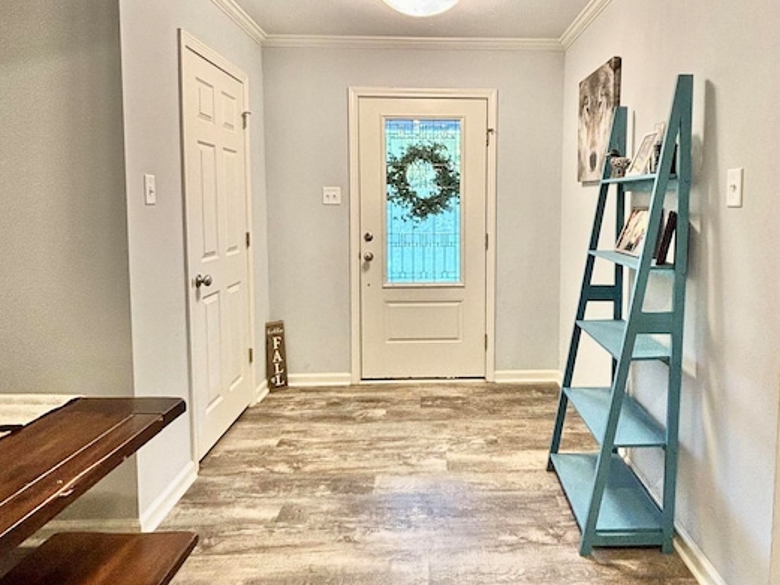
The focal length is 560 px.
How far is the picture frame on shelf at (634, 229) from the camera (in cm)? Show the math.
Edge pixels: (640, 209), (627, 253)
True size ≈ 18.6 cm
Apparent size = √((640 - 627)² + (253 - 209)²) = 46 px
Distance = focal length × true size / apparent size = 560 × 18.6 / 46 = 226.4 cm
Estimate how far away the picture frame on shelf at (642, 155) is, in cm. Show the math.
Edge pixels: (657, 127), (644, 175)
True size ≈ 19.2 cm
Apparent size = √((657 - 644)² + (175 - 127)²) = 50 px
Distance = focal length × true size / apparent size = 560 × 19.2 / 50 = 215.0 cm
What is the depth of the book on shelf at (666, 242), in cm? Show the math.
Edge pixels: (674, 212), (657, 266)
True size ≈ 19.8 cm
Apparent size = √((674 - 657)² + (266 - 212)²) = 57 px
Distance = focal length × true size / apparent size = 560 × 19.8 / 57 = 194.5 cm
